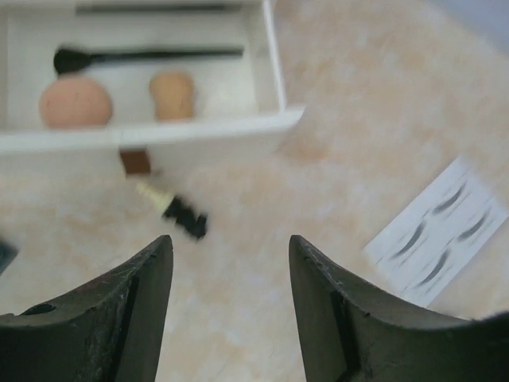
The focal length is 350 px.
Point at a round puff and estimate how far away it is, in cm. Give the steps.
Location: (75, 103)
Endpoints: (39, 102), (110, 102)
Size in pixels = 110 - 39 = 71 px
True size ≈ 6.1 cm
Depth = focal length × true size / size in pixels = 350 × 6.1 / 71 = 30.1 cm
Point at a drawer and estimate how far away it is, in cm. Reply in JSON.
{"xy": [9, 33], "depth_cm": 31.5}
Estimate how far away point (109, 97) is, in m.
0.31
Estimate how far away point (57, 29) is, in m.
0.33
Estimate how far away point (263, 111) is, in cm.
32.1
